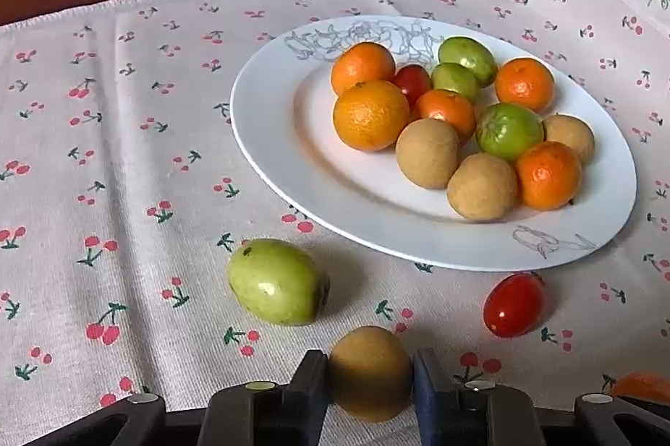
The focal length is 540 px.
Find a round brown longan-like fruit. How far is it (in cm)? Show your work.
Pixel: (370, 374)
Opposite edges: (370, 326), (370, 423)
Apparent size = 423 - 326 = 97 px
Physical size ≈ 2.7 cm
Distance from the camera = focal length × physical size / apparent size = 540 × 2.7 / 97 = 15.0 cm
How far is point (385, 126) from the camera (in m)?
0.227
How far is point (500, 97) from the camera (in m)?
0.279
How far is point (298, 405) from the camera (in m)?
0.106
